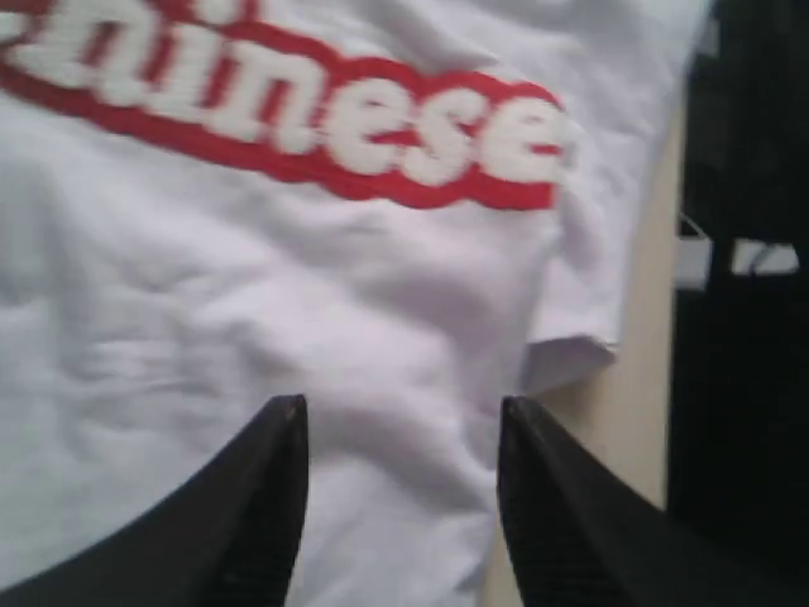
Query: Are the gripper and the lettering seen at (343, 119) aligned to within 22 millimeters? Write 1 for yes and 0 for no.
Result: 0
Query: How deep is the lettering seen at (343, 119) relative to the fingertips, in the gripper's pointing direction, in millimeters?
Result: About 162 millimeters
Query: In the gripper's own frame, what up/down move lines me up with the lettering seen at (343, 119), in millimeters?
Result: Up: 42 millimeters
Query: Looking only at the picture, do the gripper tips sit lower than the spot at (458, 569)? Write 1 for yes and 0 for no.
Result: 0
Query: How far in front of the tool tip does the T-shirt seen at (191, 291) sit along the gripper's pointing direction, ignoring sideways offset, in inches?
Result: About 4.6 inches
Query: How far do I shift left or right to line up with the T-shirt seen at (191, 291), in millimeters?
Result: Left: 81 millimeters
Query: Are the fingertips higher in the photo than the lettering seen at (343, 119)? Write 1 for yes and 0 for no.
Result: 0
